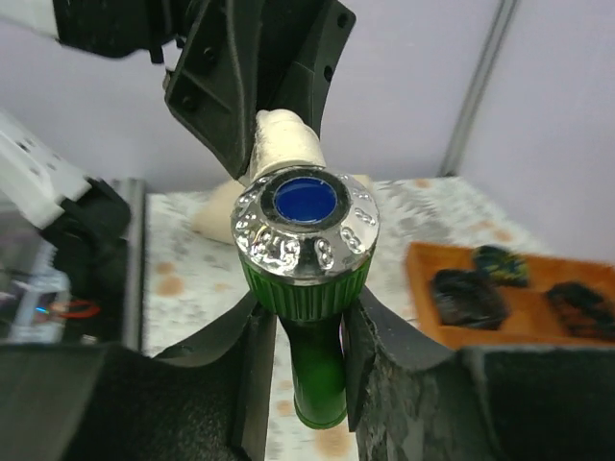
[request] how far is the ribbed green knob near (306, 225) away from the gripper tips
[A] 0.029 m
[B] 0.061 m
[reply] B
